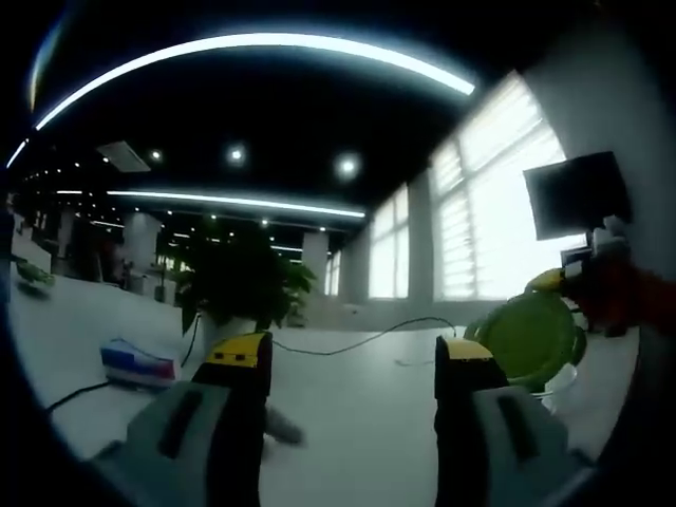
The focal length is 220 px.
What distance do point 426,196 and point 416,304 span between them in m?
1.364

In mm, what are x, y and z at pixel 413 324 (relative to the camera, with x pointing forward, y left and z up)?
(2592, -839, -1026)

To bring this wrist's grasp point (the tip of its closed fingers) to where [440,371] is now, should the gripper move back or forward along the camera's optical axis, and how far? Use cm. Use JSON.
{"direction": "back", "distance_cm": 4.2}

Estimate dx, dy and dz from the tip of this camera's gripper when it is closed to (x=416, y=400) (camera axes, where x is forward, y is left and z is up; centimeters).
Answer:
(18.6, -12.7, -23.0)

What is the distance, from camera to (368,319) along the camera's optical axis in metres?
4.049

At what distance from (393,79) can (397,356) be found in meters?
2.509

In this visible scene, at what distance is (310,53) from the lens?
163.8 centimetres

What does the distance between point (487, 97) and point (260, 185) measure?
12.427 feet

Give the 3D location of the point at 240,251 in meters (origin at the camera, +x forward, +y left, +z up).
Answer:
(0.412, 0.213, -0.018)

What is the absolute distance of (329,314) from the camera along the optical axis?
1562 mm

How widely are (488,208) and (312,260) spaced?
4.288 m

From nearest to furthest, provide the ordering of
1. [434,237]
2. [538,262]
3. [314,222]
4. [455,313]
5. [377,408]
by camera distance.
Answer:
[377,408]
[538,262]
[455,313]
[434,237]
[314,222]

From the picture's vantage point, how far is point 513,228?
1374 millimetres

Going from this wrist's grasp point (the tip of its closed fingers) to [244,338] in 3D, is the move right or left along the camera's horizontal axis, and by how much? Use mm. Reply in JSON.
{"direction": "left", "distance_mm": 50}

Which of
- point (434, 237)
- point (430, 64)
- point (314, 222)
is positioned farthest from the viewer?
point (314, 222)

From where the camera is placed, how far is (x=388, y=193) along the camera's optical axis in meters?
3.938

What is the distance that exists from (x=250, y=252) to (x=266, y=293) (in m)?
0.088

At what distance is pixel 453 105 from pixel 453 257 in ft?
5.923

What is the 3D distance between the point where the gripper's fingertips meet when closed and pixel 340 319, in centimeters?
155.7

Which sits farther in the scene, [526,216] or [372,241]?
[372,241]

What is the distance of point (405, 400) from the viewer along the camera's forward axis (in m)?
0.315

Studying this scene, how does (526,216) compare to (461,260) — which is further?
(461,260)

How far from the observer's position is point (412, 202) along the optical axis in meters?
3.050

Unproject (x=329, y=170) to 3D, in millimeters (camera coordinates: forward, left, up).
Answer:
(3482, 285, 1171)

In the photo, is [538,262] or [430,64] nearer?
[538,262]

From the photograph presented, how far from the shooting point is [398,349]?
750 millimetres

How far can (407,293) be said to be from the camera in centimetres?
287.5
